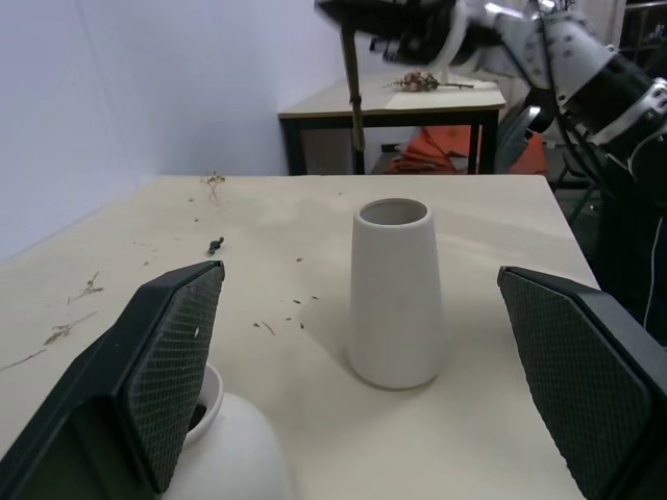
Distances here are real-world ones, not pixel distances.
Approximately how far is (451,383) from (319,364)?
111mm

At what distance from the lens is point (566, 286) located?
0.261ft

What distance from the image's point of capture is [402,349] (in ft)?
1.00

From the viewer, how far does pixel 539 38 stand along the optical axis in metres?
0.32

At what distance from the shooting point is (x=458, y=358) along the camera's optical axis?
344 mm

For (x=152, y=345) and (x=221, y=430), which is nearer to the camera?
(x=152, y=345)

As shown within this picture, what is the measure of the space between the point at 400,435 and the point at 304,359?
0.362ft

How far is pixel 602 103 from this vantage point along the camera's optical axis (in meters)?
0.32

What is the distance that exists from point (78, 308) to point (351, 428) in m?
0.36

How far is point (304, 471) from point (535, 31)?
1.219 feet

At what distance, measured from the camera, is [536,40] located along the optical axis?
32.4cm

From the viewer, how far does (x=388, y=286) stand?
0.29m

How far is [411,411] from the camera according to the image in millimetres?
304

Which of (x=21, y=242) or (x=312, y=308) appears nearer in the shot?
(x=312, y=308)

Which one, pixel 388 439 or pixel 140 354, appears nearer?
pixel 140 354

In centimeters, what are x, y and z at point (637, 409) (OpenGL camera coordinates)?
(4.4, -2.3, -5.9)

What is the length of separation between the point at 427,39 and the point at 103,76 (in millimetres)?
611

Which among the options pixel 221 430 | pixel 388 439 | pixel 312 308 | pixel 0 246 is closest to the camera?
pixel 221 430

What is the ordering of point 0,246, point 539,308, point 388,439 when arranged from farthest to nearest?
1. point 0,246
2. point 388,439
3. point 539,308

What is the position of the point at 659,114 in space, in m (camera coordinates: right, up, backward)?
(0.247, 0.105, -0.308)

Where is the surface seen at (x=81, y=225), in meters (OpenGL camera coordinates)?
(-0.438, 0.046, -0.709)

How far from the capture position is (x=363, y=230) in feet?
0.92

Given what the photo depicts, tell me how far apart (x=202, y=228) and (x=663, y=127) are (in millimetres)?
574
